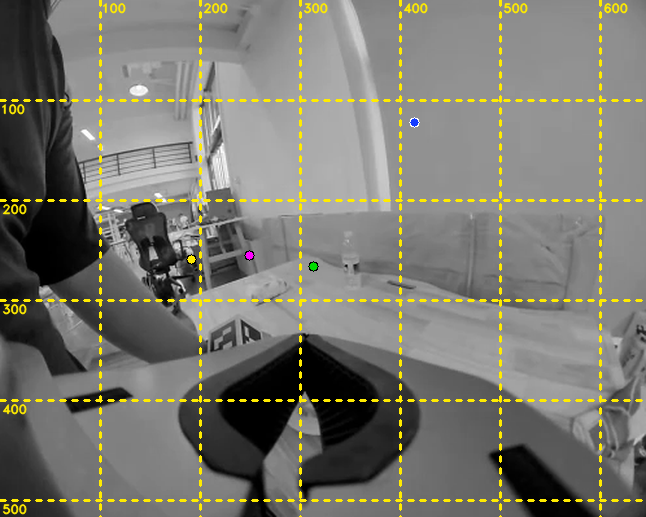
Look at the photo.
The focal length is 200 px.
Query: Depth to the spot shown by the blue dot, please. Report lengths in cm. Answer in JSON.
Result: {"result_cm": 76.0}
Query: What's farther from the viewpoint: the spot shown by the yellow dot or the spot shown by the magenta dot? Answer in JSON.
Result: {"result": "spot shown by the yellow dot"}
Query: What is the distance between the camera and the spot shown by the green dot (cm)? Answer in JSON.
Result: {"result_cm": 110.0}
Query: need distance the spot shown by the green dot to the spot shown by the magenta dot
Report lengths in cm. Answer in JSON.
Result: {"result_cm": 104.0}
